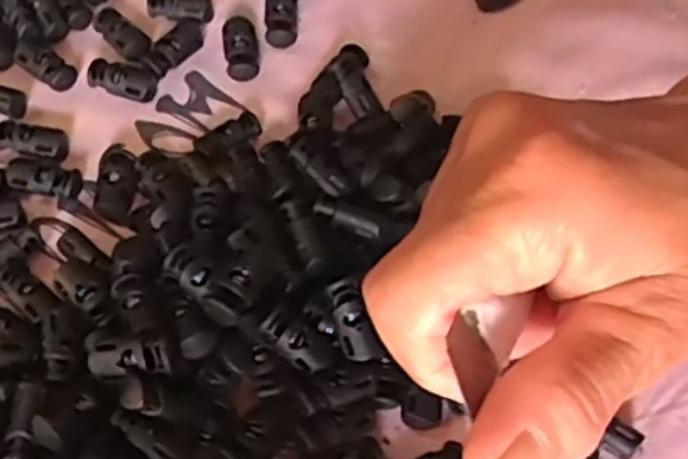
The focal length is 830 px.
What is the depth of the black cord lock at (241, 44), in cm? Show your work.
Opposite edges: (239, 14), (243, 82)
Actual span: about 2.9 cm
Apparent span = sqrt((243 - 239)^2 + (82 - 14)^2) = 68 px
Distance = focal length * actual span / apparent span = 830 * 2.9 / 68 = 35.4 cm
